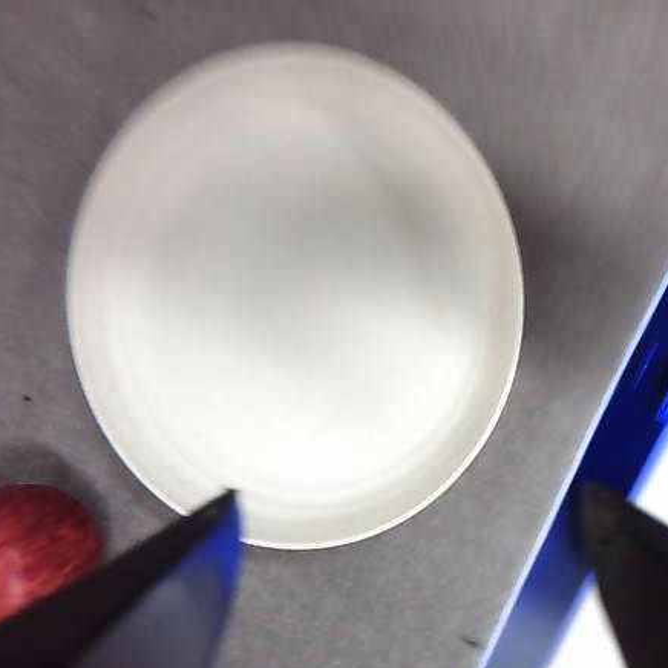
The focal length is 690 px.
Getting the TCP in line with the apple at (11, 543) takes 0.169 meters left and 0.100 meters down.
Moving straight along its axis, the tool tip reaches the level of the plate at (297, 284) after 0.193 meters.
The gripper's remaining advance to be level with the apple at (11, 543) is 0.143 meters.
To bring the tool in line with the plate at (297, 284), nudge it left.
